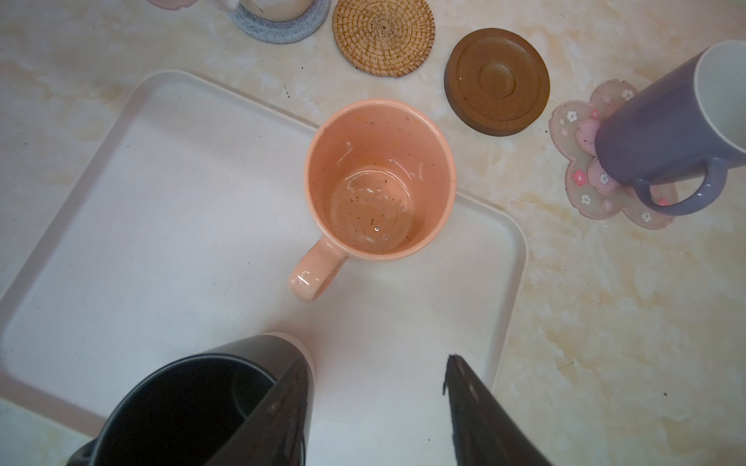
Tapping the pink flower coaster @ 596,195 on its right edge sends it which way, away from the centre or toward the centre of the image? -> Toward the centre
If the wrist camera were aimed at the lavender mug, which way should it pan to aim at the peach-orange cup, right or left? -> Left
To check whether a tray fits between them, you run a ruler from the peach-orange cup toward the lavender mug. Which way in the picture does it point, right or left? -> Right
